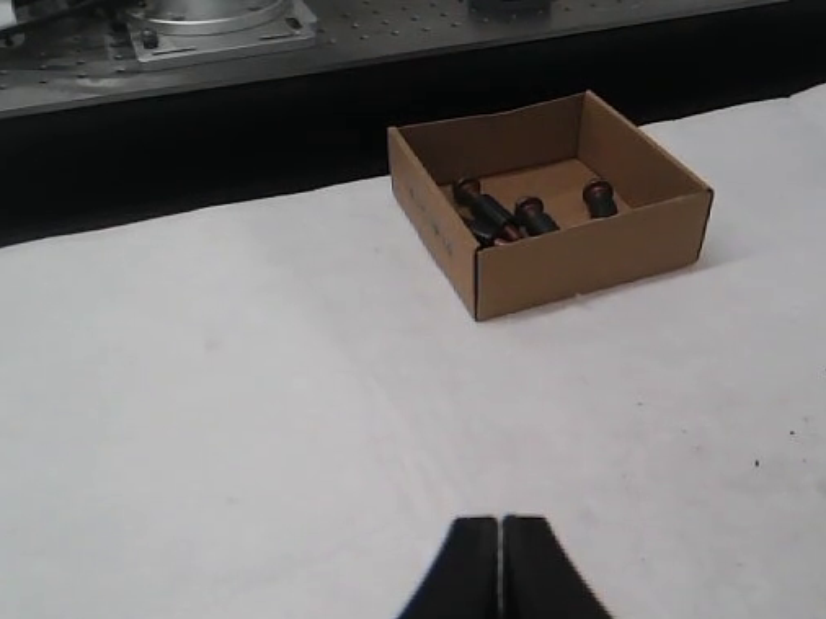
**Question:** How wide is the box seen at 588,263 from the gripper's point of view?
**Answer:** That'd be about 16.8 cm.

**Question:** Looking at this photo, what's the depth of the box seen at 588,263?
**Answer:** Approximately 45.7 cm.

